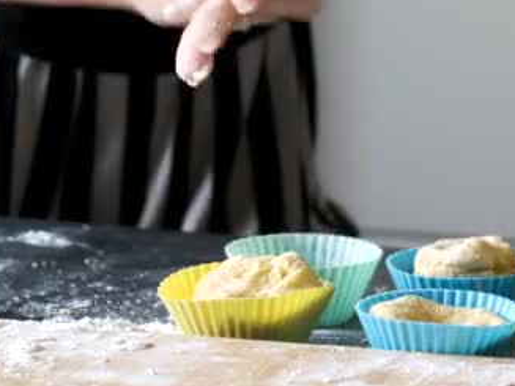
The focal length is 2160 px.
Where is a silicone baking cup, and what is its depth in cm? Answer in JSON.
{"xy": [441, 331], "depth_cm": 88.0}
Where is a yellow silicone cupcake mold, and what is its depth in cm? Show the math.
Location: (243, 309)
Opposite edges: (161, 300), (318, 317)
Size in pixels = sqrt((318 - 161)^2 + (317 - 300)^2) = 158 px
Physical size: about 6.6 cm
Depth = focal length * physical size / size in pixels = 2160 * 6.6 / 158 = 90.2 cm
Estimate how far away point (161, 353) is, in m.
0.866
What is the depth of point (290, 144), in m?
1.303
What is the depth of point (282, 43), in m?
1.300
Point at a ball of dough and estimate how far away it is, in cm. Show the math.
Location: (435, 312)
Opposite edges: (372, 306), (506, 322)
Size in pixels = sqrt((506 - 372)^2 + (322 - 306)^2) = 135 px
Physical size: about 5.6 cm
Depth = focal length * physical size / size in pixels = 2160 * 5.6 / 135 = 89.6 cm
